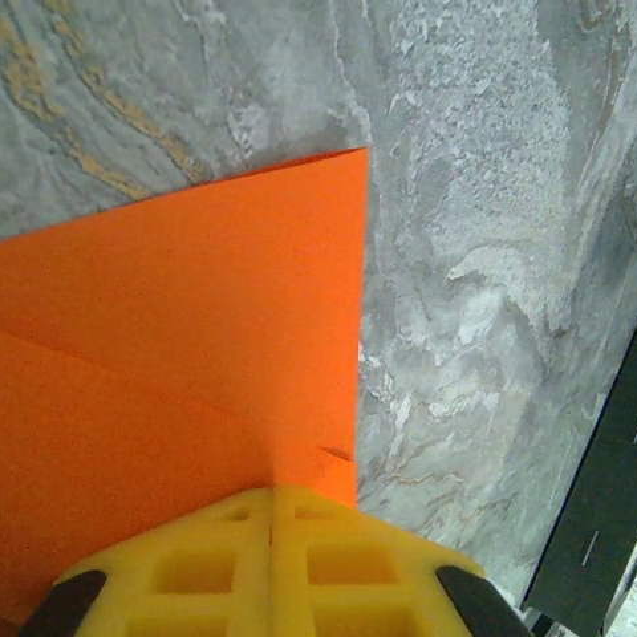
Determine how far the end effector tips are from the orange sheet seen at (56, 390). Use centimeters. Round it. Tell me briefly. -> Right now, the orange sheet seen at (56, 390) is 5 centimeters from the gripper tips.
